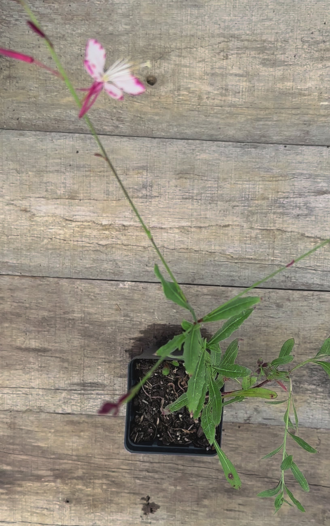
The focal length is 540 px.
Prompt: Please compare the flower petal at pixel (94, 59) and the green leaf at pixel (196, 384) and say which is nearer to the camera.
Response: The flower petal is closest.

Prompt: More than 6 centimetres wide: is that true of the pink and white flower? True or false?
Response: False.

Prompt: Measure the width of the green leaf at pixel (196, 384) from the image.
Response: Probably around 1.1 centimetres.

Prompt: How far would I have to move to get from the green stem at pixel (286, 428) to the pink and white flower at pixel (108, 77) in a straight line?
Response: I get 30.2 centimetres.

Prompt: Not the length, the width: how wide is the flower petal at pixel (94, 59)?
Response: The flower petal at pixel (94, 59): about 1.1 centimetres.

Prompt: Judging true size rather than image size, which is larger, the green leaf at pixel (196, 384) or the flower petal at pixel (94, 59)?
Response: I'd go with the green leaf.

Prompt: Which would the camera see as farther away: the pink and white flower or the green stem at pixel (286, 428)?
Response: The green stem, I'd say.

